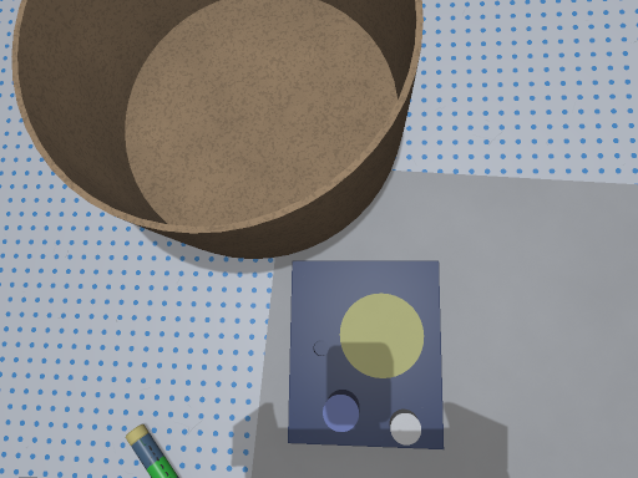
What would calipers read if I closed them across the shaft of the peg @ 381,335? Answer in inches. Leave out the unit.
2
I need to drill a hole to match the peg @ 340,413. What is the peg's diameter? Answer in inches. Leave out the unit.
1
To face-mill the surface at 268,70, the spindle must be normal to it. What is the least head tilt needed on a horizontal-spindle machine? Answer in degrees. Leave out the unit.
90
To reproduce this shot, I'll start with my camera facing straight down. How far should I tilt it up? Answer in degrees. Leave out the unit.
11
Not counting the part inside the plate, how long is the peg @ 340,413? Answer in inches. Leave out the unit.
1
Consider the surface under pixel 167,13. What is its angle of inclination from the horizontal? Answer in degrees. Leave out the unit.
88
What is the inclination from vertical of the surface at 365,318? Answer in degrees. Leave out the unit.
90
